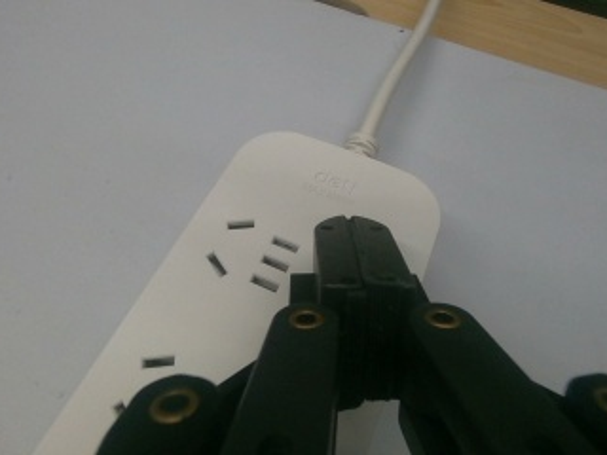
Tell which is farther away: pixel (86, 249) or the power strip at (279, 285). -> Pixel (86, 249)
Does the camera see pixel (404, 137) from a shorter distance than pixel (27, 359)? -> No
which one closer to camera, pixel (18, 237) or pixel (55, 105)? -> Pixel (18, 237)
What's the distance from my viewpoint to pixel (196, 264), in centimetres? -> 11.1cm
